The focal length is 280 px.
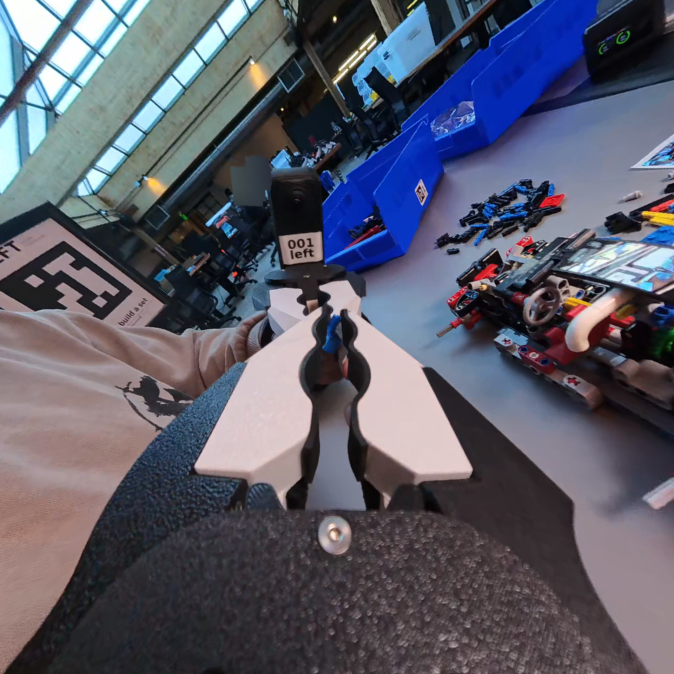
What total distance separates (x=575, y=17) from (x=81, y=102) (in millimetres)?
5665

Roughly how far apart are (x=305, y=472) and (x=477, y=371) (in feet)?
0.61

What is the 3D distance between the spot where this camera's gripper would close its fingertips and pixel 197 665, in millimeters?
130

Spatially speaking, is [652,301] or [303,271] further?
[303,271]

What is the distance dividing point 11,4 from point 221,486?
6743mm

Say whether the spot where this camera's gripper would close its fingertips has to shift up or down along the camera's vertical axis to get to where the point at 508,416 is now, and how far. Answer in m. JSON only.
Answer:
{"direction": "down", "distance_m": 0.066}

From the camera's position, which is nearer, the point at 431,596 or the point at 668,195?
the point at 431,596

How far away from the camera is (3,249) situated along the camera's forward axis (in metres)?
0.52

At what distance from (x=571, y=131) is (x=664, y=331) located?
378mm

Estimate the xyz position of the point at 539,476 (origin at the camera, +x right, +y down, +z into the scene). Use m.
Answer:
(0.046, 0.032, 0.064)

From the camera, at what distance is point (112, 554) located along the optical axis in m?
0.05

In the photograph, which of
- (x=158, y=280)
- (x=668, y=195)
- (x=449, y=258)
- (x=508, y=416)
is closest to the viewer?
(x=508, y=416)

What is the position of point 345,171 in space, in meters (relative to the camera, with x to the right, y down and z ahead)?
(0.138, -2.768, 4.729)

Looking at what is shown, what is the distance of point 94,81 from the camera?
12.195 feet

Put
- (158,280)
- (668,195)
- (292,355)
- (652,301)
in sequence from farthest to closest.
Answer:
(158,280) > (668,195) > (652,301) > (292,355)

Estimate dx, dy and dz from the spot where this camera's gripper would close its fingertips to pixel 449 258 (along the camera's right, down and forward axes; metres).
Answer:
(0.139, -0.082, 0.197)

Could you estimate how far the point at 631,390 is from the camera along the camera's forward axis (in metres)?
0.14

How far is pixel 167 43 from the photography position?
374.0cm

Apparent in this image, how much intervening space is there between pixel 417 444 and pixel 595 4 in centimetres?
80.7

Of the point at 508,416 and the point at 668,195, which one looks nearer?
the point at 508,416

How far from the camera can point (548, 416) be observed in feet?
0.55

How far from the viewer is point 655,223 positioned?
0.20 meters

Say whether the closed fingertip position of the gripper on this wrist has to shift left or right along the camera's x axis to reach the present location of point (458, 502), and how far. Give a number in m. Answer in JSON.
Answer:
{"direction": "right", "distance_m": 0.025}

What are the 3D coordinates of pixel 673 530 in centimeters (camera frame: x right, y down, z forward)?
(13.6, 7.8, 11.5)

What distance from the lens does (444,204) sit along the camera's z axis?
18.20 inches

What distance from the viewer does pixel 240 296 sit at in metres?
4.59
